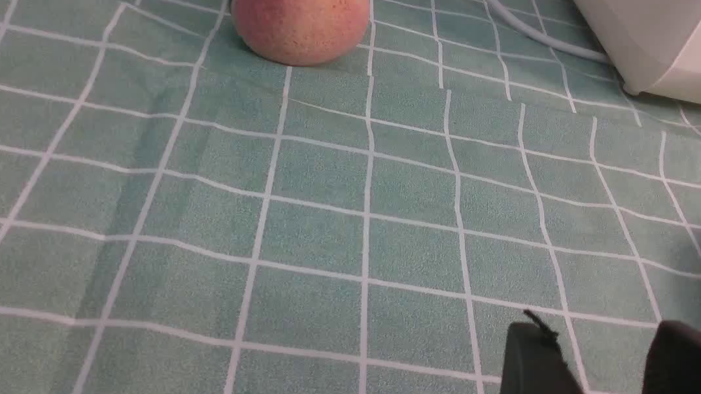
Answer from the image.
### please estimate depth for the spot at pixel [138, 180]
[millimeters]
255

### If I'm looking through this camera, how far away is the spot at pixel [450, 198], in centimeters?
30.7

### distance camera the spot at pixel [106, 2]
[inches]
12.9

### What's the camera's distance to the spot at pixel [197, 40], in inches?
13.0

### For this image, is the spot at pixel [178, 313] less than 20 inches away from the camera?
Yes.

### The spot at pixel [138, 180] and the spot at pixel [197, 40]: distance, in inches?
4.3

